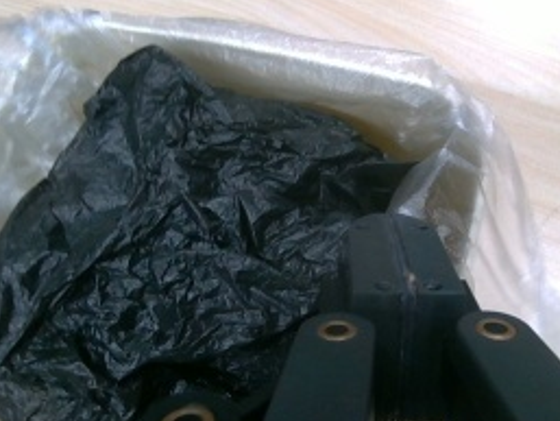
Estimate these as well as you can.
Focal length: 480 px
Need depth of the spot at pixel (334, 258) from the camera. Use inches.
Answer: 5 inches
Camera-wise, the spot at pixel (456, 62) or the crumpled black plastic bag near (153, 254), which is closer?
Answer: The crumpled black plastic bag near (153, 254)
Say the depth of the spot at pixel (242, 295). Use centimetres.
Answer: 12 centimetres
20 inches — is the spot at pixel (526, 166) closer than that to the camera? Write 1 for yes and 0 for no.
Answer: 1
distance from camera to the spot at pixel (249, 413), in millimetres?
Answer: 58 millimetres
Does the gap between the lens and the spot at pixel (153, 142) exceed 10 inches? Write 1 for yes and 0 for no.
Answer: 0
